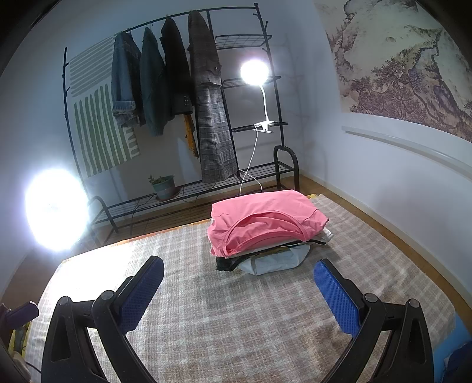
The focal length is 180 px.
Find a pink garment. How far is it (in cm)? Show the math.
Location: (253, 221)
Endpoints: (207, 232), (318, 209)
Span in pixels = √((318 − 207)² + (232 − 209)²) = 113 px
Actual span ≈ 25.8 cm
Depth = focal length × actual span ÷ span in pixels = 180 × 25.8 ÷ 113 = 41.1 cm
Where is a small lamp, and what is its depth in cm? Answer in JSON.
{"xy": [254, 71], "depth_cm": 68.0}
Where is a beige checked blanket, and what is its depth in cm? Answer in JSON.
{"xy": [210, 325], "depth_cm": 26.6}
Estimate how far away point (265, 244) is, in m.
0.369
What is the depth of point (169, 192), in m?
1.080
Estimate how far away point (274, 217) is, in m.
0.415
